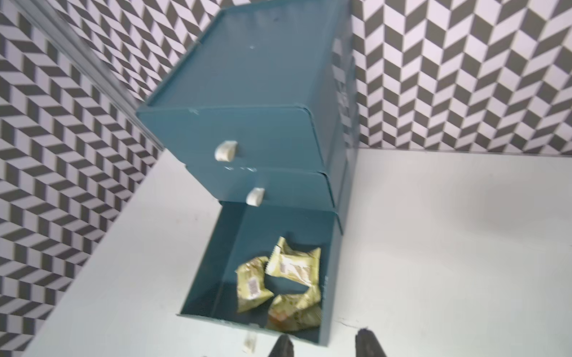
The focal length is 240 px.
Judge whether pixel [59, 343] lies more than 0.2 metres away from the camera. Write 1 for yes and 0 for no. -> 1
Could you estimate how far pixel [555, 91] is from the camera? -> around 0.294 metres
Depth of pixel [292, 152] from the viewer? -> around 0.230 metres
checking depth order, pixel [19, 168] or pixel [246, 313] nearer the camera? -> pixel [246, 313]
